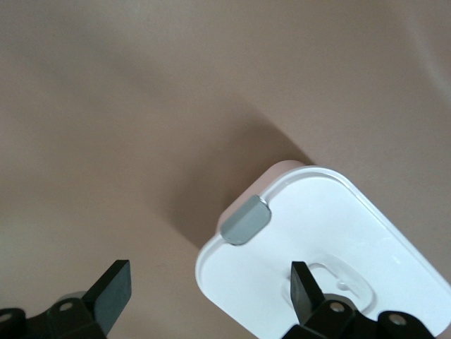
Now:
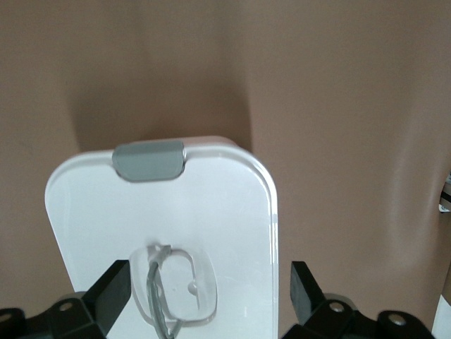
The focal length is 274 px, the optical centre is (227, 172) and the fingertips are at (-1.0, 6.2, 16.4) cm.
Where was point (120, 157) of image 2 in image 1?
[228, 233]
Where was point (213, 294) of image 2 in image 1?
[360, 279]
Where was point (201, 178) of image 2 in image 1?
[286, 207]
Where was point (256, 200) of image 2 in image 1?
[335, 193]
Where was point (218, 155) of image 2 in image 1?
[286, 184]
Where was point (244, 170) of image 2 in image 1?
[310, 181]
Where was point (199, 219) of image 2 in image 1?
[307, 235]
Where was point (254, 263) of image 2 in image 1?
[370, 234]
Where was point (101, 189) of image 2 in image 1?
[230, 262]
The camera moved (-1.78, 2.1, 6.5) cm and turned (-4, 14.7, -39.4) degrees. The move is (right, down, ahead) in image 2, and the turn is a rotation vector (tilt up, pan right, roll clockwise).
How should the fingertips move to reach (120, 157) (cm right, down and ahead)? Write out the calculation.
Same point in image 1: (228, 233)
Lens distortion: small
With the camera's turn undone = (228, 233) rotated by (4, -14.7, 39.4) degrees = (127, 179)
Shift in y = 179 − 157 = 22 px
Pixels from centre = 179 − 172 = 7 px
Depth = (focal length × move down − pixels from centre × move ahead) / shift = (274 × 2.1 − 7 × 6.5) / 22 = (575.4 − 45.5) / 22 = 529.9 / 22 = 24.1 cm
Right of the camera = (x − centre x) × depth / focal length = (120 − 227) × 24.1 / 274 = -9.4 cm
Down from the camera = (y − centre y) × depth / focal length = (157 − 172) × 24.1 / 274 = -1.3 cm
From the fingertips = (right, down, depth) − fingertips = (-9.4, -1.3, 24.1) − (-1.0, 6.2, 16.4) = (-8.4, -7.5, 7.7) cm
Would the fingertips close on that exact spot? no
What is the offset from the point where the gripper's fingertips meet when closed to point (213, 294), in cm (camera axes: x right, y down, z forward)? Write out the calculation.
Same point in image 1: (360, 279)
Lens distortion: small, but the point shifts too little to triangulate reliably
Depth by eye ≈ 31.2 cm
Right of the camera = (x − centre x) × depth / focal length = (213 − 227) × 31.2 / 274 = -1.6 cm
Down from the camera = (y − centre y) × depth / focal length = (294 − 172) × 31.2 / 274 = 13.9 cm
From the fingertips = (right, down, depth) − fingertips = (-1.6, 13.9, 31.2) − (-1.0, 6.2, 16.4) = (-0.6, 7.7, 14.8) cm
Would the fingertips close on that exact spot? no
